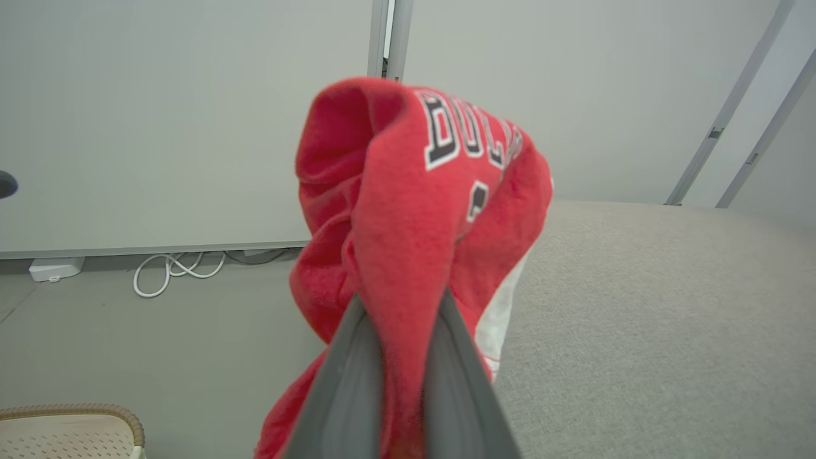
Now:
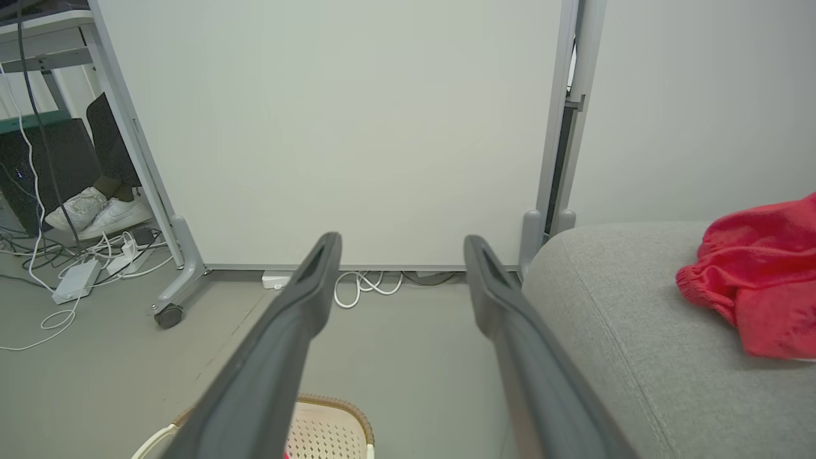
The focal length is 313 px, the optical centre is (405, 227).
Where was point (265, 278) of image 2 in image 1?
[34, 268]
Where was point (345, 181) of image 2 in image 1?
[133, 145]
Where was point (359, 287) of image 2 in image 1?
[169, 271]
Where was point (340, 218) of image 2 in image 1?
[131, 191]
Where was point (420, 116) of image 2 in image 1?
[225, 76]
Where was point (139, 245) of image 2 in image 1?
out of view
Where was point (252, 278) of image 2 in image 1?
[15, 270]
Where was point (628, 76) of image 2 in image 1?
[434, 65]
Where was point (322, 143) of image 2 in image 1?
[95, 96]
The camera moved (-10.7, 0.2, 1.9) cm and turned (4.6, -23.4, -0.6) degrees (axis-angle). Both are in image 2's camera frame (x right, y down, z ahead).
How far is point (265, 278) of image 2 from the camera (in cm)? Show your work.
In image 1: (34, 268)
Lens distortion: too large to triangulate
Depth ≈ 94.3 cm
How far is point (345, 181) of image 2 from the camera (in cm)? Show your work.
In image 1: (133, 145)
Lens distortion: too large to triangulate
Depth ≈ 76.2 cm
